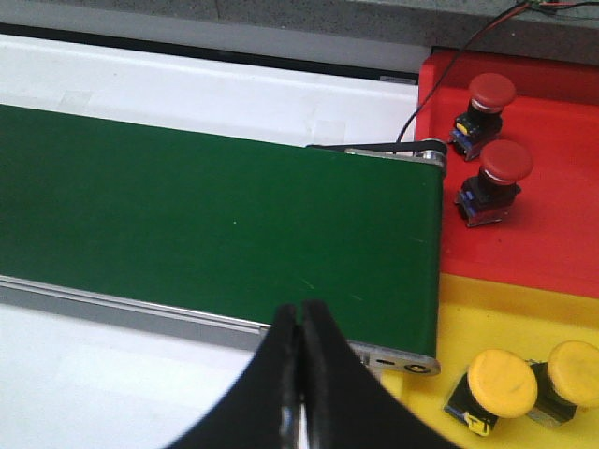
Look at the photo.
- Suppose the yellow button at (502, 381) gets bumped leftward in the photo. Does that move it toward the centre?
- Yes
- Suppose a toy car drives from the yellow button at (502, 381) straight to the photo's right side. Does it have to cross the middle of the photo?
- No
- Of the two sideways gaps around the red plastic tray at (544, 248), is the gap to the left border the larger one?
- Yes
